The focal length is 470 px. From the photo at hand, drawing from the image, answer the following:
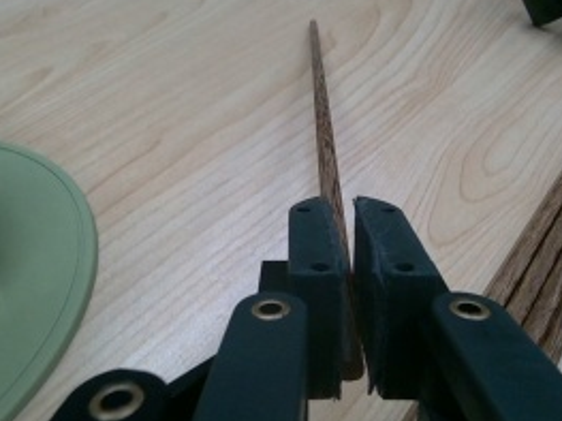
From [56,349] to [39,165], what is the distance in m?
0.089

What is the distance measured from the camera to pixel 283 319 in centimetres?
7.0

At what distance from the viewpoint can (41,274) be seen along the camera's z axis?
0.166 m

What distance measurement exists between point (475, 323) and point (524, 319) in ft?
0.349

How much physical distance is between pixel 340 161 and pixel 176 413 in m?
0.163

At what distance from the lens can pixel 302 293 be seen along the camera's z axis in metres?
0.079

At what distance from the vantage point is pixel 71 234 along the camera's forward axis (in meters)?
0.178

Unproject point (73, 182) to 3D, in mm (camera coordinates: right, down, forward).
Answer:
(-86, -12, 196)

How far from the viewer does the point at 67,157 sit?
0.212 m

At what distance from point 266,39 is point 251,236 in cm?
15.0

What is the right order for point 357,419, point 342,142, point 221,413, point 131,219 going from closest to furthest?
point 221,413 → point 357,419 → point 131,219 → point 342,142

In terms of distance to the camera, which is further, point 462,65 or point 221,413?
point 462,65

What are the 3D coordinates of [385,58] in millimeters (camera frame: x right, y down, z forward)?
(61, -88, 267)

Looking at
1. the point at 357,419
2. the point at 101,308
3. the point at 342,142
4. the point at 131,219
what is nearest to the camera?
the point at 357,419

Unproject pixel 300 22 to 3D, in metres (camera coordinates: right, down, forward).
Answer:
(0.012, -0.120, 0.296)

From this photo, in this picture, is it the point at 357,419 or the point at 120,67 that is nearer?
the point at 357,419

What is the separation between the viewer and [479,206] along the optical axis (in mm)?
193

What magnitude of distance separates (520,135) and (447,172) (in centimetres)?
5.0

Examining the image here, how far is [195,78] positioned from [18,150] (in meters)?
0.095

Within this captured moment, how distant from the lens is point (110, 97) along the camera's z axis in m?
0.242

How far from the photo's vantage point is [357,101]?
241 mm

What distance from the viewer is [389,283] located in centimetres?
7.7

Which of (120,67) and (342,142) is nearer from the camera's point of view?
(342,142)
